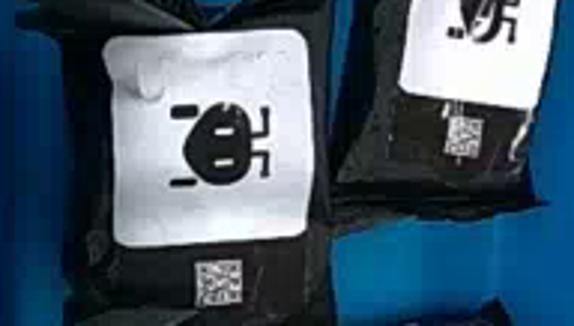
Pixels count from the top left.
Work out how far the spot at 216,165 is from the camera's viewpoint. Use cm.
19.5 cm
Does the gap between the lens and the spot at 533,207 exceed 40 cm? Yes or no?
no
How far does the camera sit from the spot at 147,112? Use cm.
19.0 cm
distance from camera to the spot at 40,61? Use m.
0.216 m
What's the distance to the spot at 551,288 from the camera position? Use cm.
24.7 cm
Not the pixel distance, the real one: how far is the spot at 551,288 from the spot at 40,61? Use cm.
20.0 cm
